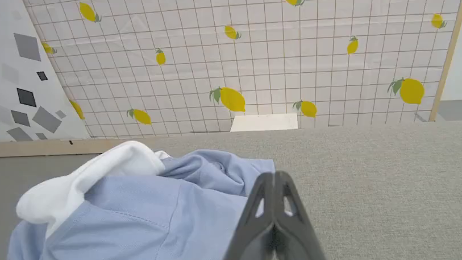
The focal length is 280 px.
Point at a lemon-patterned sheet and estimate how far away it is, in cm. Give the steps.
Position in the image: (189, 46)
Edge pixels: (46, 52), (446, 52)
Span in pixels = 446 − 46 = 400 px
Actual span ≈ 125.8 cm
Depth = focal length × actual span ÷ span in pixels = 280 × 125.8 ÷ 400 = 88.1 cm
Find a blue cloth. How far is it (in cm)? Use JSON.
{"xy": [141, 240], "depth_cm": 21.9}
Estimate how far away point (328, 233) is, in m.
0.273
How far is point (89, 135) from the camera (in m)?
1.080
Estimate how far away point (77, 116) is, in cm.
102.7
